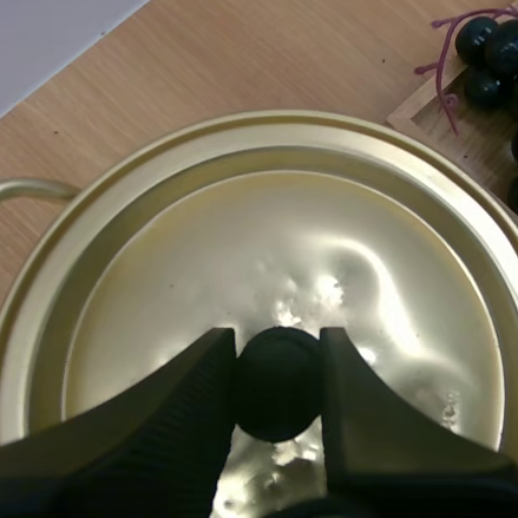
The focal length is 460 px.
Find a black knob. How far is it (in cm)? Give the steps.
Pixel: (277, 405)
Edges: (277, 327), (277, 443)
Apparent span = 443 - 327 = 116 px
Actual span ≈ 2.9 cm
Depth = focal length * actual span / apparent span = 460 * 2.9 / 116 = 11.5 cm
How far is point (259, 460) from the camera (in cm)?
12.3
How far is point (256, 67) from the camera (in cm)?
24.0
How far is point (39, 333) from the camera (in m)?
0.136
